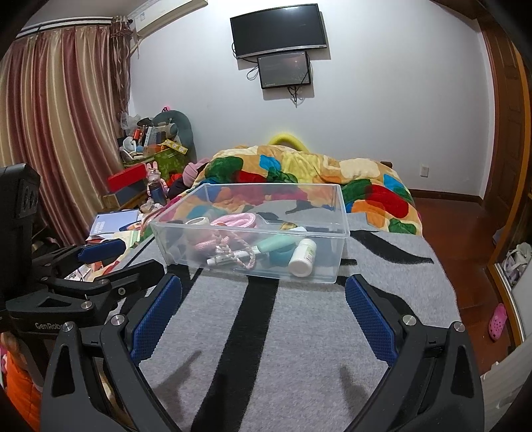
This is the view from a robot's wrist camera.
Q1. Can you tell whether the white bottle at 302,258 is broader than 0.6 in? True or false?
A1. true

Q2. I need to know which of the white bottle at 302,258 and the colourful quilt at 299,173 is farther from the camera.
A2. colourful quilt

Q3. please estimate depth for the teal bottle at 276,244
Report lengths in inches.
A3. 8.8

